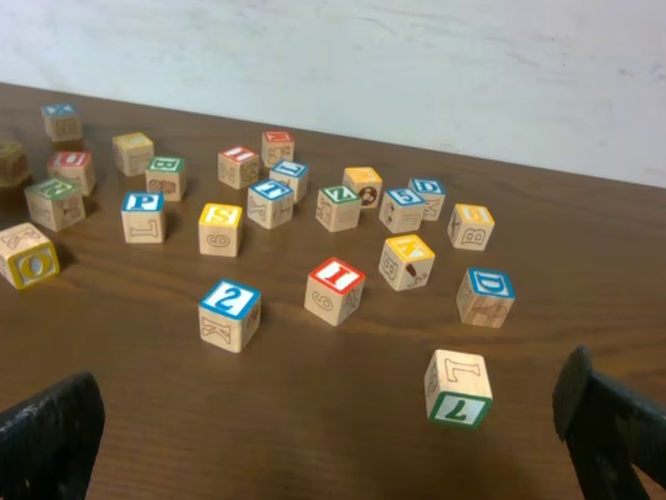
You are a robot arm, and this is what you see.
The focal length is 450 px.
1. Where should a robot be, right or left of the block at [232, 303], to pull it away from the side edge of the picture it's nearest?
right
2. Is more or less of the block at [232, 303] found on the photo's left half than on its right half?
more
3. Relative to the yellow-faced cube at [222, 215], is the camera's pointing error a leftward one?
no
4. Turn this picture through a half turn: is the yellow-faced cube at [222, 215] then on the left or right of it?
right
